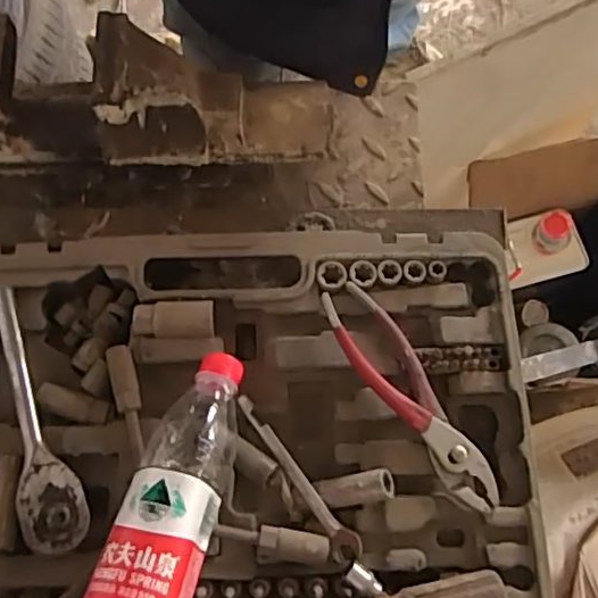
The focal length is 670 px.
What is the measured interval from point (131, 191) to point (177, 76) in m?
0.130

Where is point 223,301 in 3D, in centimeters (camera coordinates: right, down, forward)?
(-6.1, 0.2, 53.7)

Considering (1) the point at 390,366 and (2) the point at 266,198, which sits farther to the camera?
(2) the point at 266,198

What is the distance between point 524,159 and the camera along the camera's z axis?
39.91 inches

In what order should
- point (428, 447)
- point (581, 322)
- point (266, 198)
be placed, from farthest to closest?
point (581, 322) → point (266, 198) → point (428, 447)

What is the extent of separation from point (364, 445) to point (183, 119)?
0.301 meters

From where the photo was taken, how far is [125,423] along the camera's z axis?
506mm

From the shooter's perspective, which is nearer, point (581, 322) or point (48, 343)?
point (48, 343)

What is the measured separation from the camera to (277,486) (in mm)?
511

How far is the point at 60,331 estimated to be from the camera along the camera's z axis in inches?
21.73

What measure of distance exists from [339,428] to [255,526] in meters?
0.095

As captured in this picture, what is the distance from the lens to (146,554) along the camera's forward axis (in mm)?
402

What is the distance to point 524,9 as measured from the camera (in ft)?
5.127

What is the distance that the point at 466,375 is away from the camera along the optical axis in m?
0.523

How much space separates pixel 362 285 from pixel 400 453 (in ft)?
0.433

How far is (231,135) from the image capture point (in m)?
0.558

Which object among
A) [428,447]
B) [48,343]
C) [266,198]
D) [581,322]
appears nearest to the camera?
[428,447]

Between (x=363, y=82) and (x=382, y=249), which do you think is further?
(x=363, y=82)

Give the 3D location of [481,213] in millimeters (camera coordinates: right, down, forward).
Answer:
(165, -78, 598)

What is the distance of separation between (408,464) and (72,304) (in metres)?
0.299

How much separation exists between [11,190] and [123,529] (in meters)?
0.341

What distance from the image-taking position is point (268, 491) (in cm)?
50.9

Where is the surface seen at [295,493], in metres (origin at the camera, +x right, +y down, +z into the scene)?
(-0.003, 0.146, 0.509)
